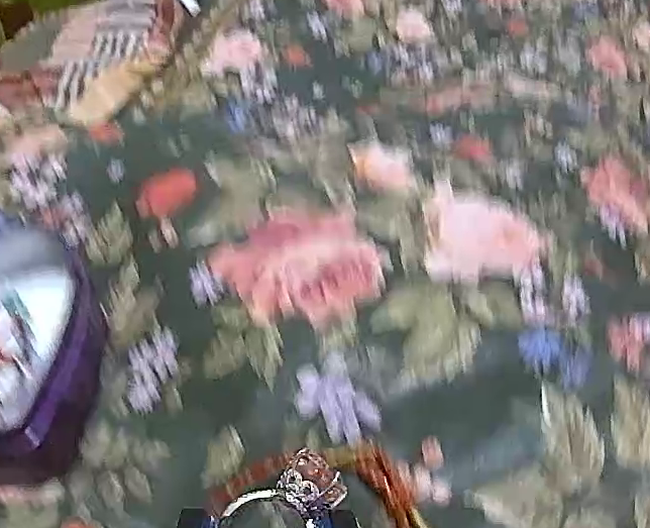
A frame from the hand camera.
Q1. Work out whether pixel 360,276 or pixel 459,500 is the more distant one.
A1. pixel 360,276

Q2. Work out whether pixel 211,261 or pixel 413,468 is the more distant one.
A2. pixel 211,261

Q3. Work out whether pixel 348,385 or pixel 311,102 is the more distant one.
A3. pixel 311,102

Q4. Quick one: depth of pixel 187,408? In centimetres, please. Number only.
A4. 20.0

